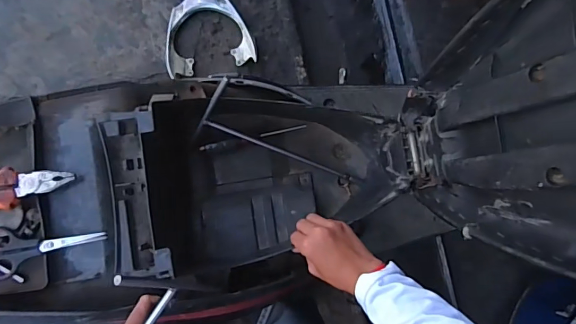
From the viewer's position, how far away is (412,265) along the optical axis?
1320 millimetres

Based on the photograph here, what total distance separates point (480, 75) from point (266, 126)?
1.148 feet

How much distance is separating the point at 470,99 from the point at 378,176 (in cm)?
23.1

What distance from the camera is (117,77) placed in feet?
4.120

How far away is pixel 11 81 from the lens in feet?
4.045

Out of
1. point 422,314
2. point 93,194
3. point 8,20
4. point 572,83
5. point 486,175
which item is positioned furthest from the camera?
point 8,20

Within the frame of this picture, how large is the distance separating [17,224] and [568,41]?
2.131 feet

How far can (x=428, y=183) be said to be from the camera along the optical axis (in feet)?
2.028

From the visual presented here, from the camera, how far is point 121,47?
1.253 meters

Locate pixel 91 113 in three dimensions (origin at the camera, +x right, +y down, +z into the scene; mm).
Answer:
(-265, -65, 572)

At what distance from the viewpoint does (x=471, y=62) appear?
518 mm

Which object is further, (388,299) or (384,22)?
(384,22)

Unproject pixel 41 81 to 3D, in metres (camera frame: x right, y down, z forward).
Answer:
(-0.728, -0.238, 1.251)

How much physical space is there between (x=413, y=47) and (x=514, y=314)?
86.6 cm

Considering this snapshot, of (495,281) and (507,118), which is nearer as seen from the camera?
(507,118)

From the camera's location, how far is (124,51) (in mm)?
1254

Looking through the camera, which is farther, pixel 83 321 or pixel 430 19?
pixel 430 19

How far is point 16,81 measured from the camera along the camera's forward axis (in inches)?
48.68

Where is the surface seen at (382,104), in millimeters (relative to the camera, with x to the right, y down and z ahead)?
(232, -141, 1018)

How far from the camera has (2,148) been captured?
1.816ft

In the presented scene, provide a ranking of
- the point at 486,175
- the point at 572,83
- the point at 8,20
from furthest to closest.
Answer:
the point at 8,20
the point at 486,175
the point at 572,83

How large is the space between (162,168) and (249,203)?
0.500 feet

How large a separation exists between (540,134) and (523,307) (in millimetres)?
1021
